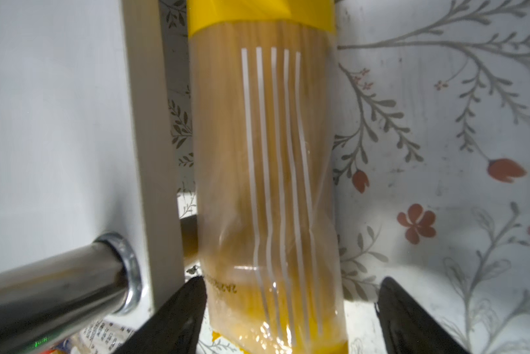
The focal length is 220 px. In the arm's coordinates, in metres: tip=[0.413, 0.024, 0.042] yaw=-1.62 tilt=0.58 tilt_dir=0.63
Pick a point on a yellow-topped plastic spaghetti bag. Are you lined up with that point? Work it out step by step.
Yellow-topped plastic spaghetti bag: pixel (261, 19)
Spot straight below the gripper: (289, 289)
Error right in the picture ≈ -0.008 m
Error up in the picture ≈ 0.105 m
Picture right, in the arm's axes = (cos(yaw), sin(yaw)) = (cos(-1.62), sin(-1.62)) = (-0.049, -0.999)
Picture up, in the arm's axes = (-sin(yaw), cos(yaw)) = (0.999, -0.049)
Move = error right * picture right + error up * picture up = -0.008 * (-0.049, -0.999) + 0.105 * (0.999, -0.049) = (0.105, 0.003) m
Goal = tip + move = (0.413, 0.024) + (0.105, 0.003) = (0.518, 0.027) m
Length of the move = sqrt(0.105^2 + 0.003^2) = 0.105 m
Lined up (within 0.02 m)? 0.105 >= 0.02, so no
